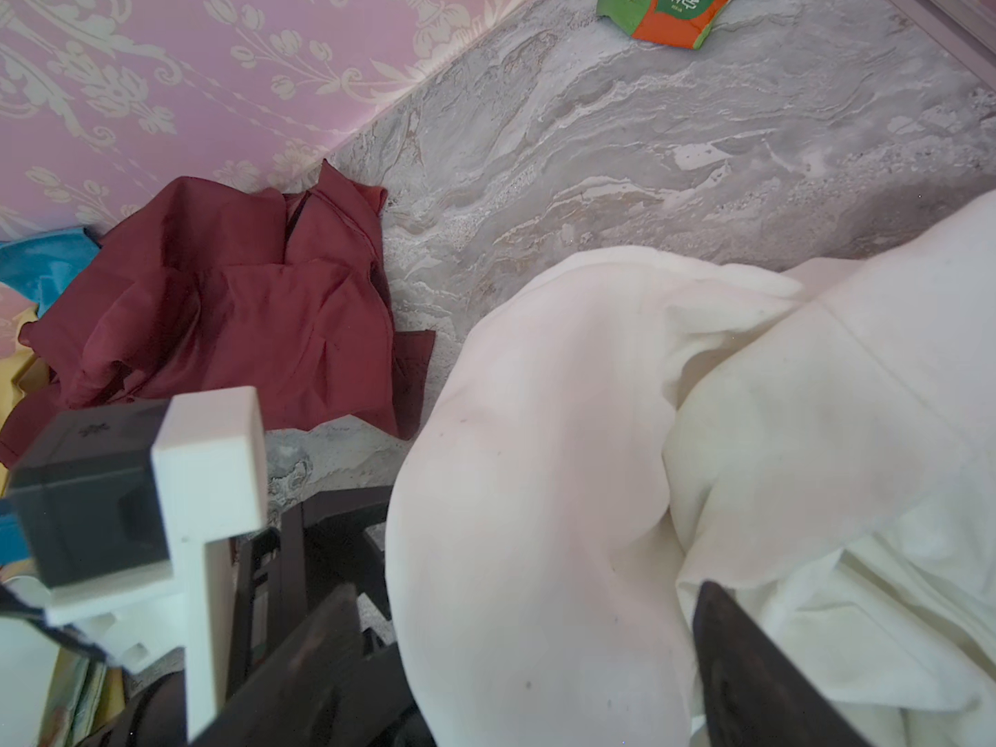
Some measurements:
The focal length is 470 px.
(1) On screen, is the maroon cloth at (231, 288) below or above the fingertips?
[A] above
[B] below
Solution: A
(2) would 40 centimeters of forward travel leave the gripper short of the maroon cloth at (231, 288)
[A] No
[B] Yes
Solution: A
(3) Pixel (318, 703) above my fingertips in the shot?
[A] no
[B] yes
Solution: A
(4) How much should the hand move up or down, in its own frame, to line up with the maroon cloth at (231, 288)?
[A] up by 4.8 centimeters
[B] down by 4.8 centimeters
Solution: B
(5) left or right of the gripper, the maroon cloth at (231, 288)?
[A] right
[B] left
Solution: B
